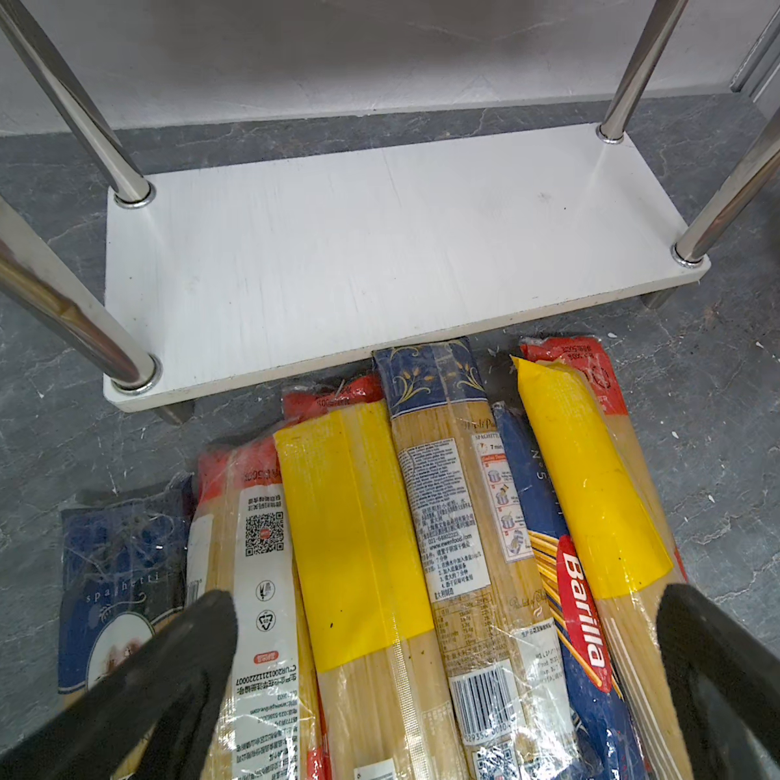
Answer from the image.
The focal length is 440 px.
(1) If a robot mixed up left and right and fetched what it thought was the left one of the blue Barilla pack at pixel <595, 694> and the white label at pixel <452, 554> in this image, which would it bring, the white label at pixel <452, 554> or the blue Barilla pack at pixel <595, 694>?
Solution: the blue Barilla pack
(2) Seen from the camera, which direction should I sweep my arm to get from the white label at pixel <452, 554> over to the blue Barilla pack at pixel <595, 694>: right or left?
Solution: right
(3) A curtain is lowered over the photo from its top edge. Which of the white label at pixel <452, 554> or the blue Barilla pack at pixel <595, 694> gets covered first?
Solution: the white label
